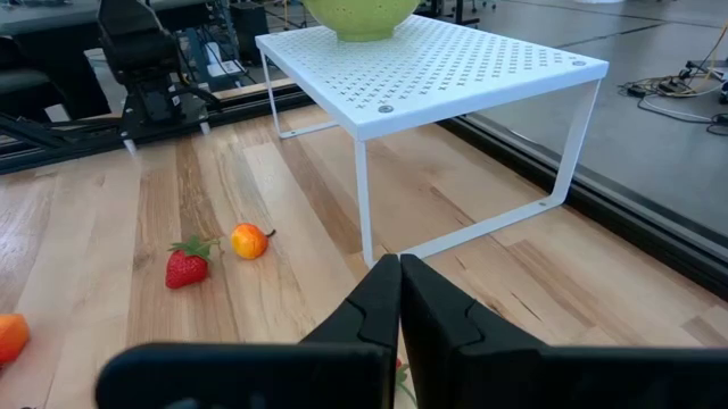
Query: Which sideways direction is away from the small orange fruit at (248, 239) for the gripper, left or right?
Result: right
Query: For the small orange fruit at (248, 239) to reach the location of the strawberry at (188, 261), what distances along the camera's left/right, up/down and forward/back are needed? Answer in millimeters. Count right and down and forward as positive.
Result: [-43, 17, -23]
